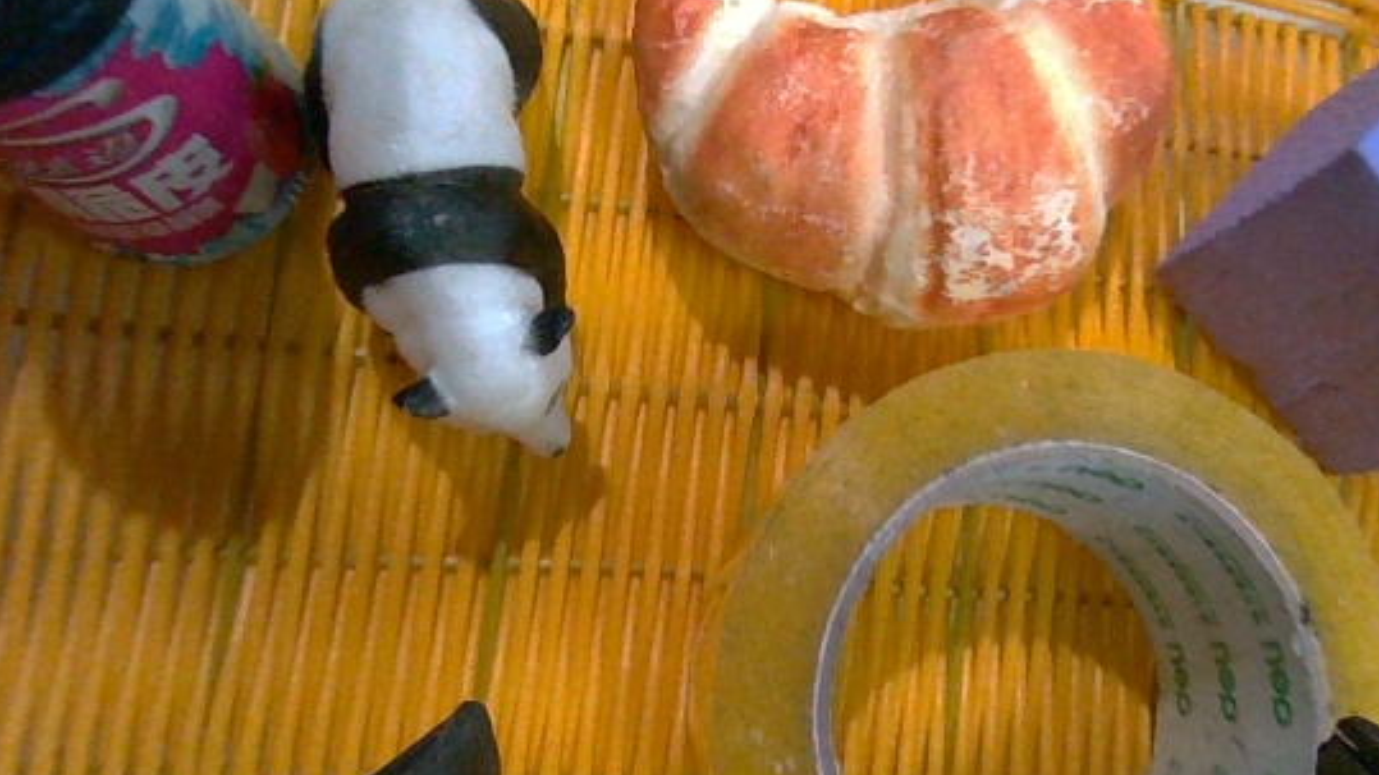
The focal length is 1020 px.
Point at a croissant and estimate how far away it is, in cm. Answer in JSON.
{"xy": [922, 162], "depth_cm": 15.9}
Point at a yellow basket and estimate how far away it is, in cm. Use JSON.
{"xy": [257, 571], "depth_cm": 17.7}
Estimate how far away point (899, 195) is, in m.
0.162
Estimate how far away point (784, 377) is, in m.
0.199
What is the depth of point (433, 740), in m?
0.092
